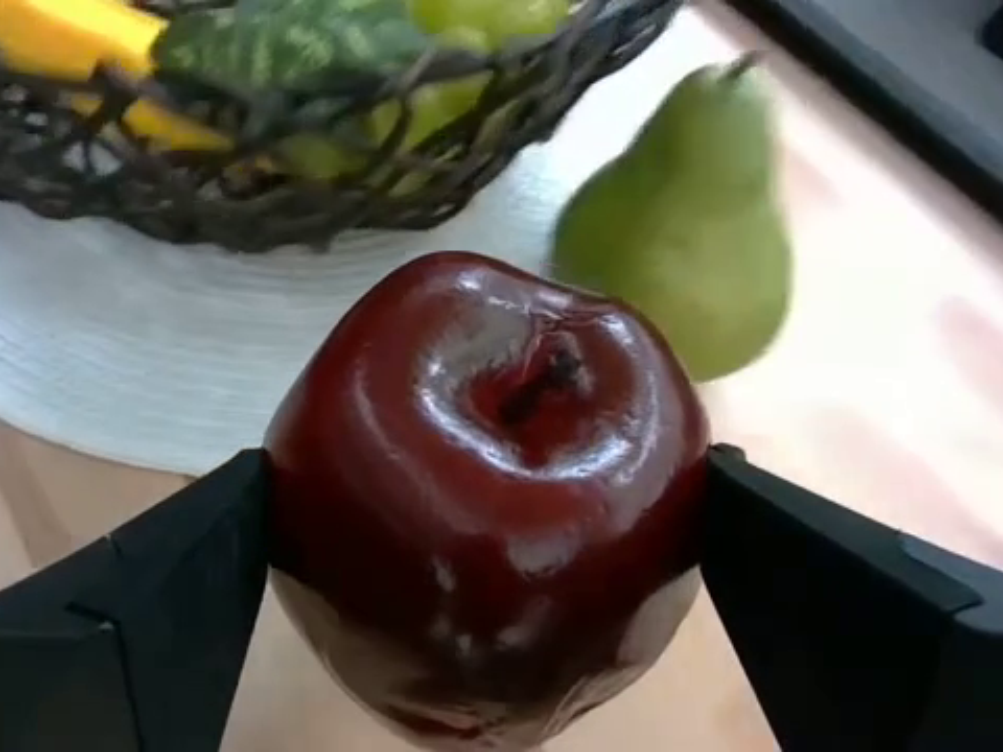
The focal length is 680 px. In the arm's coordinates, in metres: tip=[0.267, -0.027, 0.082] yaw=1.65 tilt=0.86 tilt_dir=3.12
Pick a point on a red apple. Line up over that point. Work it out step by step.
Red apple: pixel (487, 489)
Spot straight below the gripper: (499, 488)
Gap right in the picture ≈ -0.007 m
Gap up in the picture ≈ -0.008 m
Picture right, in the arm's axes = (cos(yaw), sin(yaw)) = (cos(1.65), sin(1.65)) = (-0.079, 0.997)
Picture up, in the arm's axes = (-sin(yaw), cos(yaw)) = (-0.997, -0.079)
Move = gap right * picture right + gap up * picture up = -0.007 * (-0.079, 0.997) + (-0.008) * (-0.997, -0.079) = (0.009, -0.006) m
New position = tip + move = (0.267, -0.027) + (0.009, -0.006) = (0.276, -0.033) m
Distance to move = sqrt(0.009^2 + (-0.006)^2) = 0.011 m
Lined up to begin with (within 0.02 m)? 0.011 < 0.02, so yes
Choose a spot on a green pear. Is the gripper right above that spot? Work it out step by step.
Green pear: pixel (682, 216)
Spot straight below the gripper: (499, 488)
Gap right in the picture ≈ 0.063 m
Gap up in the picture ≈ 0.092 m
Picture right, in the arm's axes = (cos(yaw), sin(yaw)) = (cos(1.65), sin(1.65)) = (-0.079, 0.997)
Picture up, in the arm's axes = (-sin(yaw), cos(yaw)) = (-0.997, -0.079)
Move = gap right * picture right + gap up * picture up = 0.063 * (-0.079, 0.997) + 0.092 * (-0.997, -0.079) = (-0.097, 0.056) m
New position = tip + move = (0.267, -0.027) + (-0.097, 0.056) = (0.170, 0.029) m
Distance to move = sqrt((-0.097)^2 + 0.056^2) = 0.112 m
Lined up (within 0.02 m)? 0.112 >= 0.02, so no
